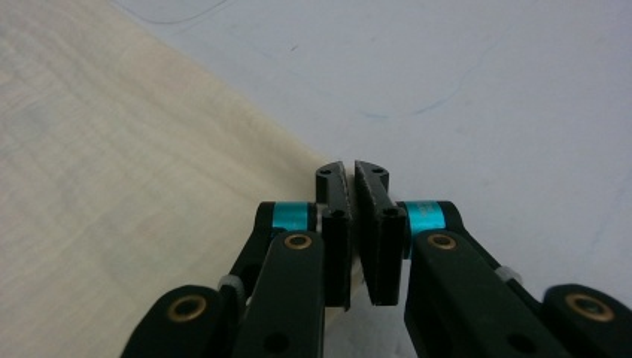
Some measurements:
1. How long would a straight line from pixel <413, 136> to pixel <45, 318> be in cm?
~14.6 centimetres
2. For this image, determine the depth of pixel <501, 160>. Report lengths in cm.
~12.4 centimetres
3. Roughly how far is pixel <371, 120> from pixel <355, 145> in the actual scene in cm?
~1.5 centimetres
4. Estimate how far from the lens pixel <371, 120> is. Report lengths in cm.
~13.7 centimetres
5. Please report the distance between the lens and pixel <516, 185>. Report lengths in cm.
~11.8 centimetres
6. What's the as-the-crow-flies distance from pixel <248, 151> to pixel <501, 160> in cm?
~9.9 centimetres
